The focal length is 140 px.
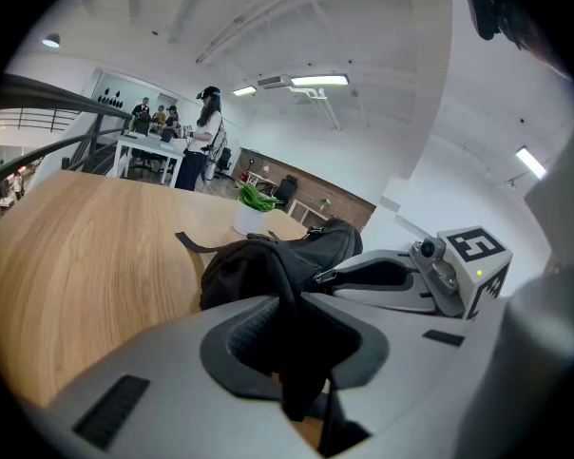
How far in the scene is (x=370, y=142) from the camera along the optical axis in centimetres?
258.0

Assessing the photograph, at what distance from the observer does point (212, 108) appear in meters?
1.26

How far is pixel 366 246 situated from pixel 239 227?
2.86 metres

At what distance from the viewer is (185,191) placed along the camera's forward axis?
516mm

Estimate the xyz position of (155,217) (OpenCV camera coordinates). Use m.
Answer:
(-0.334, -0.029, 0.288)

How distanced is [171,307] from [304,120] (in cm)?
463.0

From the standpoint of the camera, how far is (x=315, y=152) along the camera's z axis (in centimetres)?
330.9

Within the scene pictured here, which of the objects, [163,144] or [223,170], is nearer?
[163,144]

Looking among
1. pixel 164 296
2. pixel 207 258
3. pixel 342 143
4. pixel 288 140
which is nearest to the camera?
pixel 164 296

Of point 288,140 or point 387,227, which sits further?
point 288,140

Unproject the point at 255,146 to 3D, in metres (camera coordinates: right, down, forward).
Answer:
(-1.115, -2.885, 4.510)

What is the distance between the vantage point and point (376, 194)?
2.60 m

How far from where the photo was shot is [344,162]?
2.94 m

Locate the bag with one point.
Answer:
(289, 354)

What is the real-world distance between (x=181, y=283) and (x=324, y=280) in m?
0.22

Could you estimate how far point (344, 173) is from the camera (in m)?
2.96

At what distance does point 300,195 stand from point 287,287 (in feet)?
12.04

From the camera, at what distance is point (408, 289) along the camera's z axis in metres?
0.11
